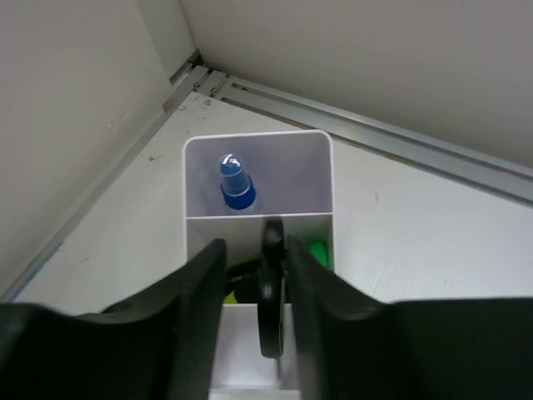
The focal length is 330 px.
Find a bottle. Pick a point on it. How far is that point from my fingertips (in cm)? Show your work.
Where the fingertips would meet: pixel (256, 245), depth ≈ 14.9 cm
Bottle: pixel (239, 193), depth ≈ 21.6 cm
Ahead = object depth − fingertip depth = 21.6 − 14.9 = 6.7 cm
Right of the fingertips ≈ -1.4 cm
Down from the fingertips ≈ -2.5 cm
Distance = √(ahead² + right² + down²) = √(6.7² + (-1.4)² + (-2.5)²) = 7.3 cm
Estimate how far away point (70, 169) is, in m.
0.34
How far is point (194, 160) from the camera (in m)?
0.22
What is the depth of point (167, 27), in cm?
39.6
